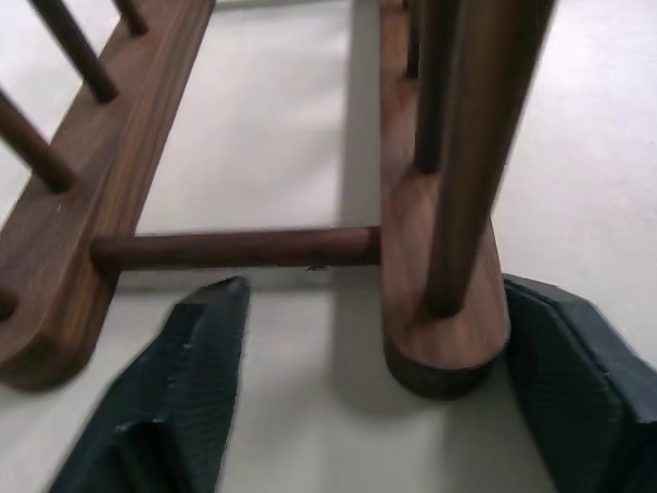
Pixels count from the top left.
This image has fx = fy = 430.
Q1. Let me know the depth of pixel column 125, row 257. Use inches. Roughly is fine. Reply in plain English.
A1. I'd estimate 4 inches.

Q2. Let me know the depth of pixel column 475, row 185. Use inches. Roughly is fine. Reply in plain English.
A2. I'd estimate 2 inches.

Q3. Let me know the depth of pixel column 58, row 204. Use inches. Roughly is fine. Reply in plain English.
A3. I'd estimate 5 inches.

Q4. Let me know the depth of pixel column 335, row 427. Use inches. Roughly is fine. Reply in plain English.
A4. I'd estimate 3 inches.

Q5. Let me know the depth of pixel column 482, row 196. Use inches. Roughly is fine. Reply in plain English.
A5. I'd estimate 2 inches.

